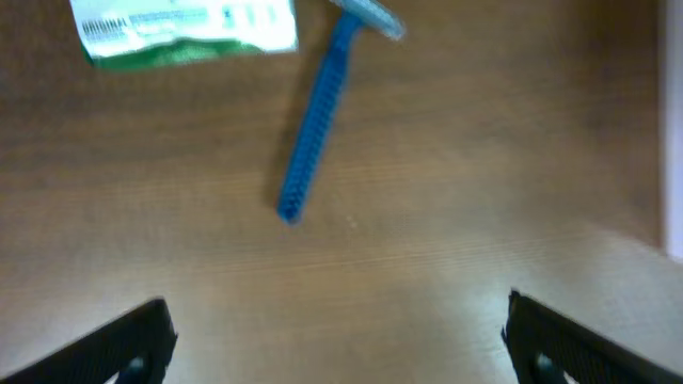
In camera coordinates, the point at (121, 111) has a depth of 6.4 inches.
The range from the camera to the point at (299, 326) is 7.5 inches.
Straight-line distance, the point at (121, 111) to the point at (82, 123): 0.7 inches.
